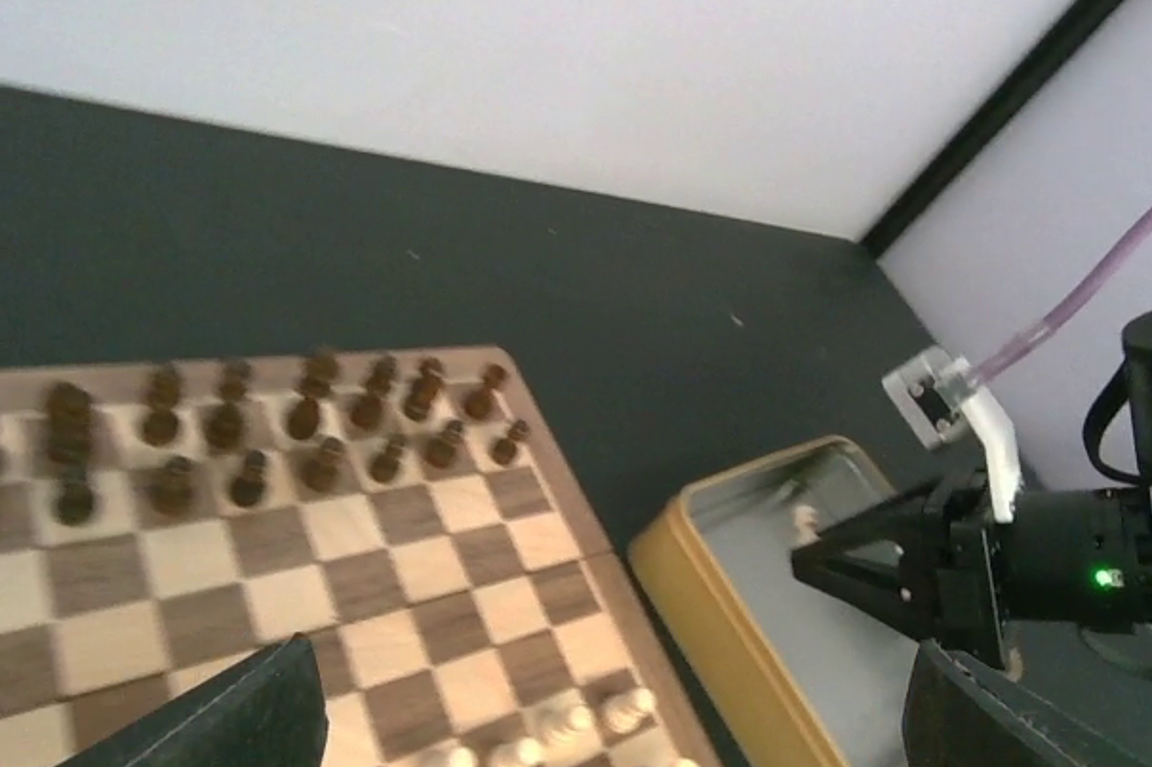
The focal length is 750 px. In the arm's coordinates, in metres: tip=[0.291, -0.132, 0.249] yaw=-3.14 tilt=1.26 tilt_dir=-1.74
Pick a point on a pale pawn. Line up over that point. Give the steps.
Pale pawn: pixel (623, 710)
Where the gripper would land: below the picture
Gap right in the picture ≈ 0.108 m
Gap up in the picture ≈ 0.096 m
Picture right, in the arm's axes = (cos(yaw), sin(yaw)) = (cos(-3.14), sin(-3.14)) = (-1.000, -0.002)
Picture up, in the arm's axes = (-sin(yaw), cos(yaw)) = (0.002, -1.000)
Move = gap right × picture right + gap up × picture up = 0.108 × (-1.000, -0.002) + 0.096 × (0.002, -1.000) = (-0.108, -0.096) m
Goal = tip + move = (0.291, -0.132) + (-0.108, -0.096) = (0.183, -0.228) m
Length of the move = √((-0.108)² + (-0.096)²) = 0.144 m
Lined up already (within 0.02 m)? 0.144 ≥ 0.02, so no
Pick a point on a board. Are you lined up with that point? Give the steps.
Board: pixel (463, 598)
Where the gripper would land: below the picture
Gap right in the picture ≈ 0.032 m
Gap up in the picture ≈ 0.136 m
Picture right, in the arm's axes = (cos(yaw), sin(yaw)) = (cos(-3.14), sin(-3.14)) = (-1.000, -0.002)
Picture up, in the arm's axes = (-sin(yaw), cos(yaw)) = (0.002, -1.000)
Move = gap right × picture right + gap up × picture up = 0.032 × (-1.000, -0.002) + 0.136 × (0.002, -1.000) = (-0.032, -0.136) m
Goal = tip + move = (0.291, -0.132) + (-0.032, -0.136) = (0.259, -0.268) m
Length of the move = √((-0.032)² + (-0.136)²) = 0.140 m
Lined up (within 0.02 m)? 0.140 ≥ 0.02, so no
